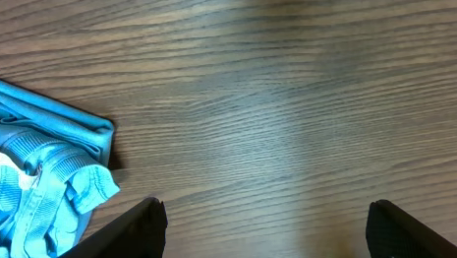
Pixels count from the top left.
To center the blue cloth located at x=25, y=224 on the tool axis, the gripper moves 200 millimeters to the left and 132 millimeters down.
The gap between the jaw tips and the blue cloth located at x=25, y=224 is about 269 millimeters.
